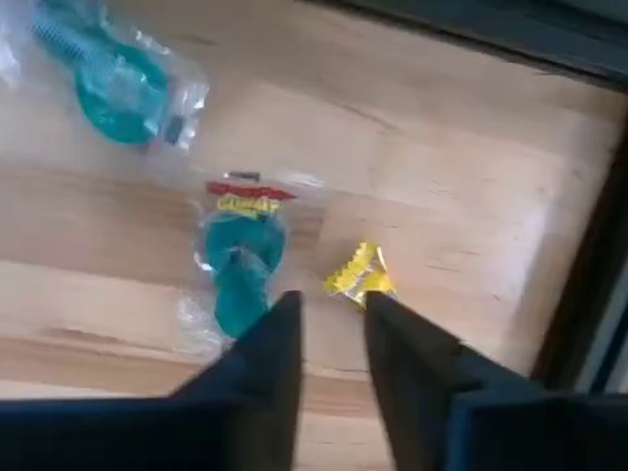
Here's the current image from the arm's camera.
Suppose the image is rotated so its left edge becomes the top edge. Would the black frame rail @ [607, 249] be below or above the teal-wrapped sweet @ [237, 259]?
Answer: below
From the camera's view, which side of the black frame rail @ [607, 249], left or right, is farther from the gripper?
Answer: right
